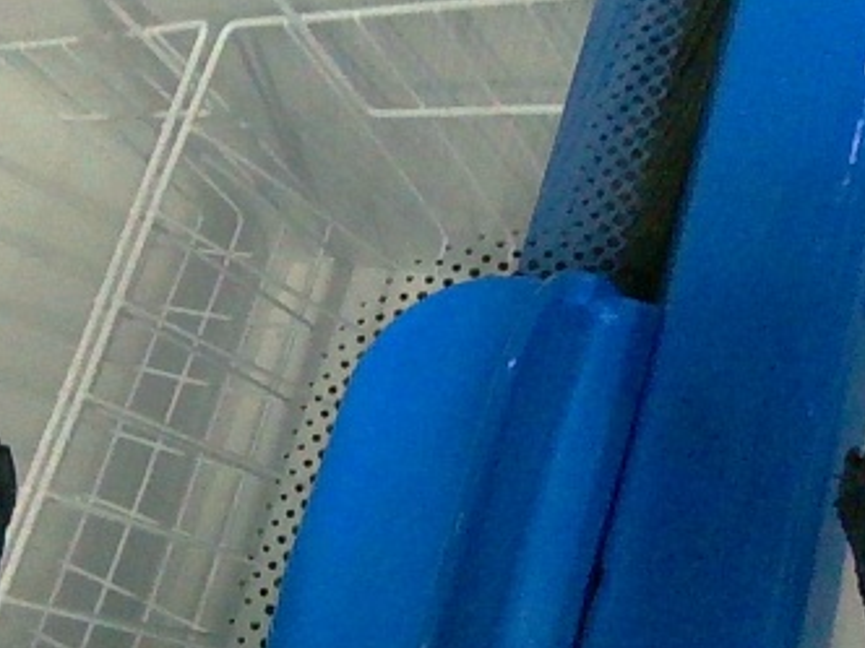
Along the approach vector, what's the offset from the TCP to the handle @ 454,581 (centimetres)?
1.0 centimeters.
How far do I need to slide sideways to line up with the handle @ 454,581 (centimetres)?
0.6 centimeters right.
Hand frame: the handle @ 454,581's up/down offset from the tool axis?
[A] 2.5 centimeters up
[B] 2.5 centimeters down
[B] 2.5 centimeters down
